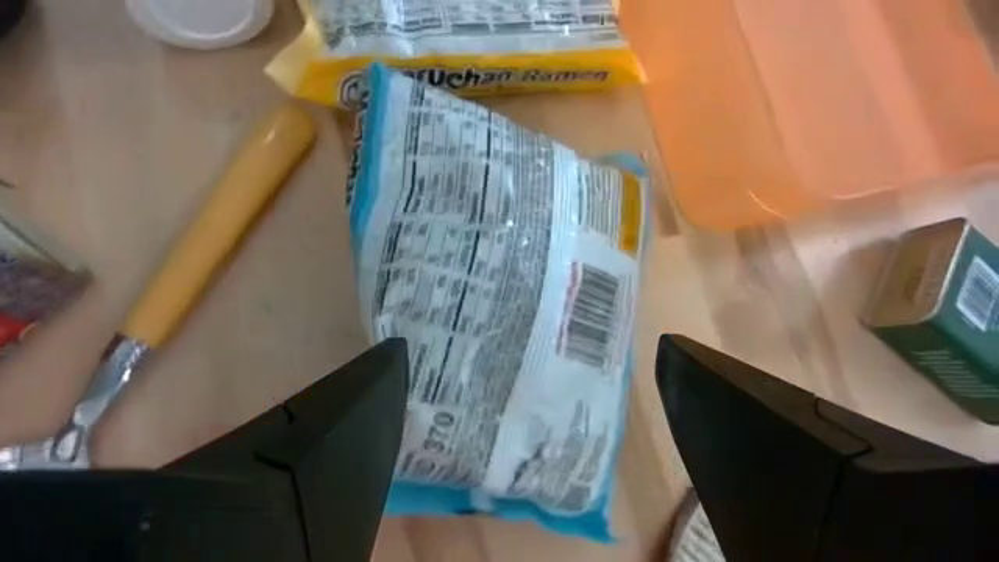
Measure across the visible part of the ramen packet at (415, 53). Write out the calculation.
Physical span ≈ 13.3 cm
Edge pixels: (280, 53), (632, 53)
Span in the image = 632 - 280 = 352 px
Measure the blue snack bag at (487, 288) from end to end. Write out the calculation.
Physical span ≈ 12.6 cm
Edge pixels: (465, 513), (505, 117)
Span in the image = sqrt((505 - 465)^2 + (513 - 117)^2) = 398 px
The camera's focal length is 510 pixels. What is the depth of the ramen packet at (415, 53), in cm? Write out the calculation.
Depth = focal length * physical span / span in the image = 510 * 13.3 / 352 = 19.3 cm
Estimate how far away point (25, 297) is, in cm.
13.5
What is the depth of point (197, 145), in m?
0.182
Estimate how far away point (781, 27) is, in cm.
26.6
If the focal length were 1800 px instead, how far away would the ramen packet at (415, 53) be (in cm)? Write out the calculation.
Depth = focal length * physical span / span in the image = 1800 * 13.3 / 352 = 68.0 cm
